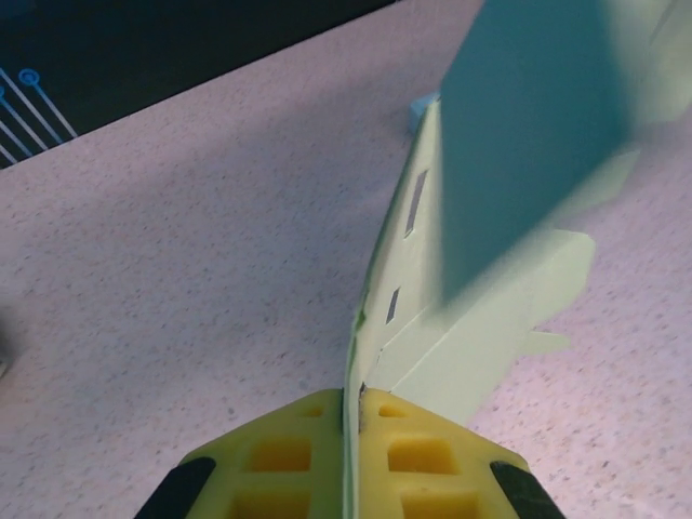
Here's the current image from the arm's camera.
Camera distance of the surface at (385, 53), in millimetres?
Roughly 583 millimetres from the viewpoint.
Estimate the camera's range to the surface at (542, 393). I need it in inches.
Depth: 13.9 inches.
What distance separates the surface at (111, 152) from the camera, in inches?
Looks like 19.9 inches.
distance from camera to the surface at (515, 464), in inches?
It's about 2.4 inches away.
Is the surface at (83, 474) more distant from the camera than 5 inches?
Yes
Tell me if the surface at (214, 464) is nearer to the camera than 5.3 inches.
Yes
